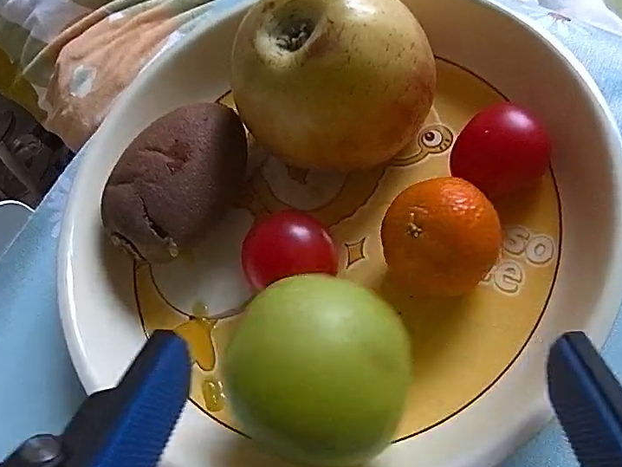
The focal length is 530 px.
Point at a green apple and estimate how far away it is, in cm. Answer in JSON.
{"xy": [320, 372], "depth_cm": 11.5}
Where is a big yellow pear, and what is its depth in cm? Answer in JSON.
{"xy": [333, 68], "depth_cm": 15.4}
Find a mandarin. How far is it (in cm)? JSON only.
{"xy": [440, 237], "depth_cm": 15.0}
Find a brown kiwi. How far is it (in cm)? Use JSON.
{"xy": [178, 177], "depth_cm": 17.4}
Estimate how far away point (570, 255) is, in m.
0.159
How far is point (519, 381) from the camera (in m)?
0.141
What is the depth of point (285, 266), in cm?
16.1
